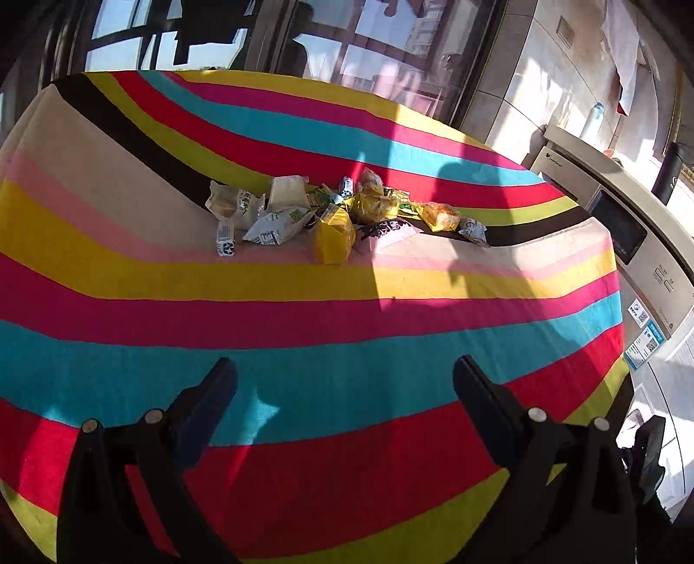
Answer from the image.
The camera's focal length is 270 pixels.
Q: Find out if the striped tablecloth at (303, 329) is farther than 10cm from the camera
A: Yes
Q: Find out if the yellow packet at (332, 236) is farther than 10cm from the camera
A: Yes
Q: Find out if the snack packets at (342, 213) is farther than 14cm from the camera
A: Yes
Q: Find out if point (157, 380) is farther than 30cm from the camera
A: No
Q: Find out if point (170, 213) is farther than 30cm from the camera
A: No
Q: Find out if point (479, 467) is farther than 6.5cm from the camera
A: Yes
